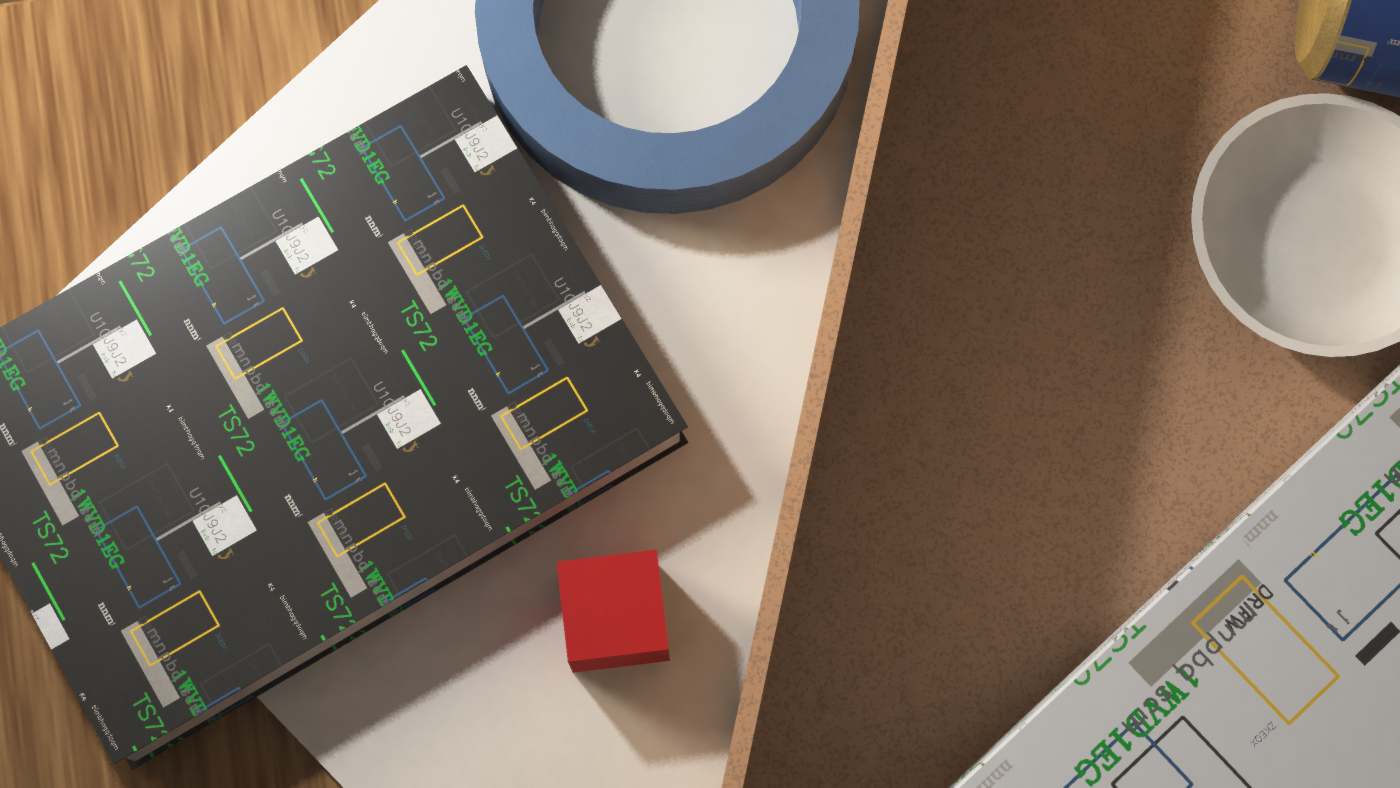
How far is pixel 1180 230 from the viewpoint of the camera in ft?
2.408

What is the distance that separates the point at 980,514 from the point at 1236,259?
0.338 ft

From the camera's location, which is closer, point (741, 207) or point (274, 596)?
point (274, 596)

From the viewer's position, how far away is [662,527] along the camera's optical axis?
2.358 feet

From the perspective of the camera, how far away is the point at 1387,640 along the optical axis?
63.9 cm

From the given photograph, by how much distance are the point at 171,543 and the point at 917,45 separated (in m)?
0.255

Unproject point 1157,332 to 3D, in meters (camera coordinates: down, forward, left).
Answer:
(-0.017, 0.728, -0.129)

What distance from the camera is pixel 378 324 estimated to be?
2.322ft

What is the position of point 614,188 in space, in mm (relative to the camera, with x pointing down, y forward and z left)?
(-58, 721, 24)

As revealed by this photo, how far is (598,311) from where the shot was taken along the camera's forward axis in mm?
709

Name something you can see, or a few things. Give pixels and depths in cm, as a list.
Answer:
- bowl (1306,224): 73.0 cm
- book (308,416): 70.2 cm

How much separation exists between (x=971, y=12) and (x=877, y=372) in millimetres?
111

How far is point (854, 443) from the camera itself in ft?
2.365

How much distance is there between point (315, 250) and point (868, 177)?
15.9cm

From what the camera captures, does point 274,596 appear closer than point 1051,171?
Yes

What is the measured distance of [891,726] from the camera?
704 mm

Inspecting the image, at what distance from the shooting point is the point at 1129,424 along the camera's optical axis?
28.42 inches
